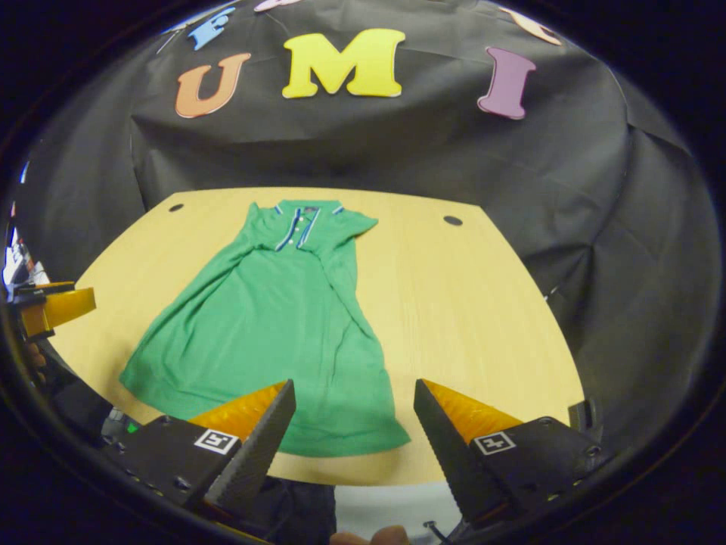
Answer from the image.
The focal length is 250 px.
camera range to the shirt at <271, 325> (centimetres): 31
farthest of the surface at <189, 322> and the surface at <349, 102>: surface at <349, 102>
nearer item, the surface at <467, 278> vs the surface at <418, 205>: surface at <467, 278>
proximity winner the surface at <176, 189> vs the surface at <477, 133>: surface at <477, 133>
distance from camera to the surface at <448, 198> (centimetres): 71
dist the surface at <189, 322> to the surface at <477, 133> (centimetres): 83
